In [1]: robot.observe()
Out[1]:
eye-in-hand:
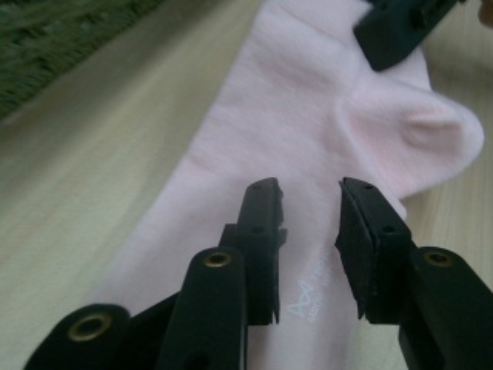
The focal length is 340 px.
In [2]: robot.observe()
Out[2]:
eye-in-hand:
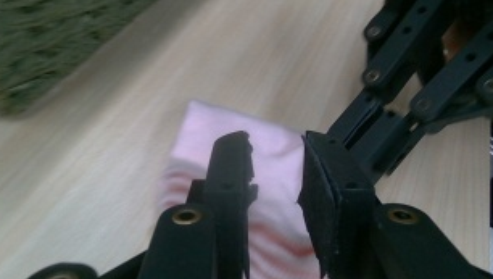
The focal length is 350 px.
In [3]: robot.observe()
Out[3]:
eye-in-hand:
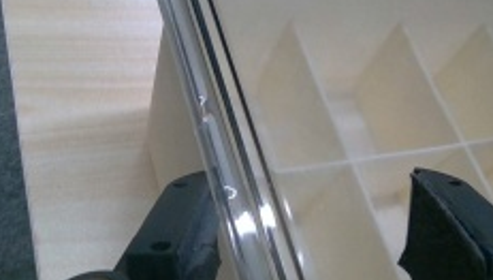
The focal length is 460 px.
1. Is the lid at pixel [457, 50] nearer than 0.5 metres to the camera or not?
Yes
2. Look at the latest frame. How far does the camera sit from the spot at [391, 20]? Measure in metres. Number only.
0.206
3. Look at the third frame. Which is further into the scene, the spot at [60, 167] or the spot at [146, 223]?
spot at [60, 167]
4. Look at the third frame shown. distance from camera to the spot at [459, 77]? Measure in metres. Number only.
0.247
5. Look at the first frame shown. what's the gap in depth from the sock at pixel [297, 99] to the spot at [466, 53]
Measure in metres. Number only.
0.124
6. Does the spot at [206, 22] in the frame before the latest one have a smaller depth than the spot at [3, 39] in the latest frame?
Yes
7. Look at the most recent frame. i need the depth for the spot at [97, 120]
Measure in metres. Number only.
0.192
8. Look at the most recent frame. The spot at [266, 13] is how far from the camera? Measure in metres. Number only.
0.177
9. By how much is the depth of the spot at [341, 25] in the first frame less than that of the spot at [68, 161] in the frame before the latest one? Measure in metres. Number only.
0.023
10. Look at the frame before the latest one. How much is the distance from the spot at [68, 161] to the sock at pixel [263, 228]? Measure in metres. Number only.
0.085
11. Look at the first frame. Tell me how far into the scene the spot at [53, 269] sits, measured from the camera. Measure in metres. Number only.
0.108
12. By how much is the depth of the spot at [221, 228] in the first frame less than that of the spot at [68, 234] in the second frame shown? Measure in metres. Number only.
0.024
